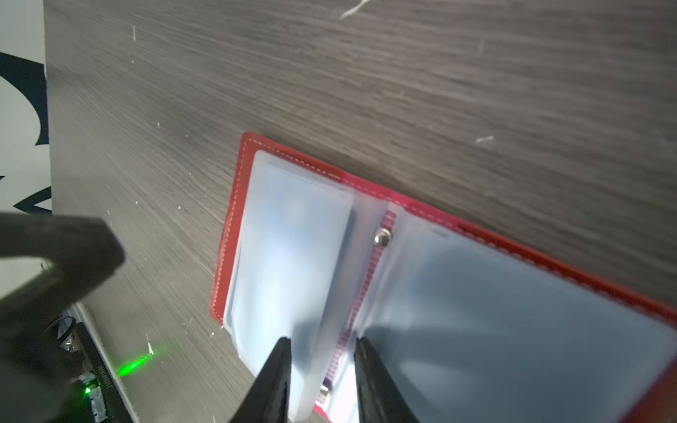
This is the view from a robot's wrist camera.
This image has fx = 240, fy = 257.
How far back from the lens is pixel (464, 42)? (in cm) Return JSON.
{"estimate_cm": 6.9}
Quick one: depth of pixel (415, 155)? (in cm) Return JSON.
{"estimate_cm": 8.0}
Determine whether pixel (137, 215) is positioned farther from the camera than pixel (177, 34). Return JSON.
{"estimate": true}
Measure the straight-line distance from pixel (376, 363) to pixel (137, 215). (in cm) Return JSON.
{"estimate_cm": 21.9}
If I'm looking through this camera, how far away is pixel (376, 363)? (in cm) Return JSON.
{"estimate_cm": 7.6}
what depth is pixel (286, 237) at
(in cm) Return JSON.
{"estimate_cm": 9.6}
